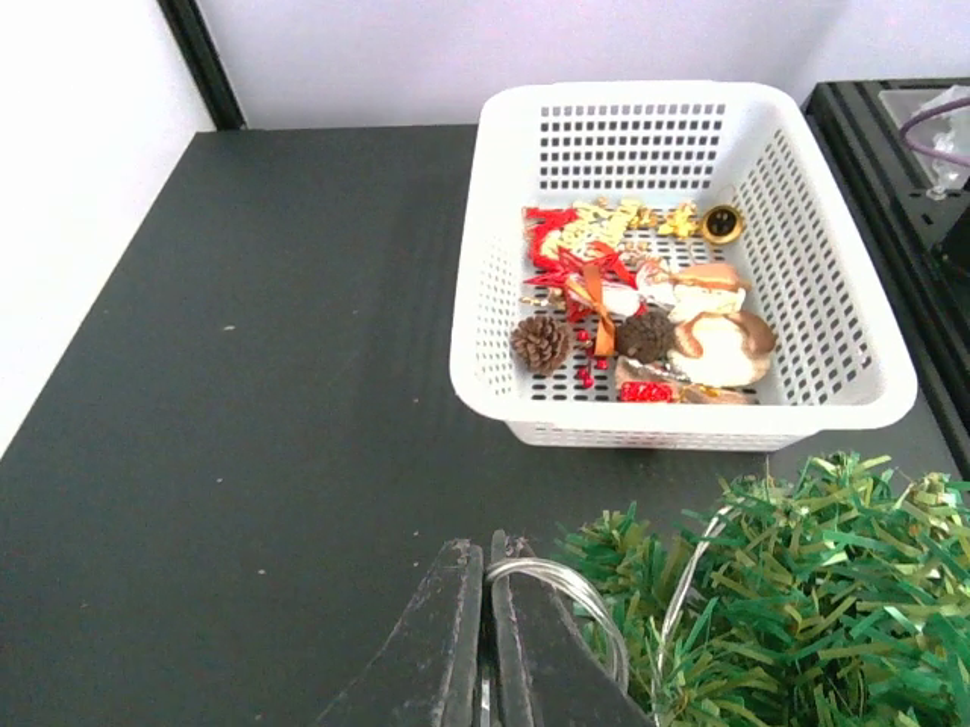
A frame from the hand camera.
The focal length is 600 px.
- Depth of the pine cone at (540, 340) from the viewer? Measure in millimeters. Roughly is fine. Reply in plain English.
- Measured from the camera, the pine cone at (540, 340) is 443 millimeters away.
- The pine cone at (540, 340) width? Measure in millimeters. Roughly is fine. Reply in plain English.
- The physical width of the pine cone at (540, 340) comes out to 42 millimeters.
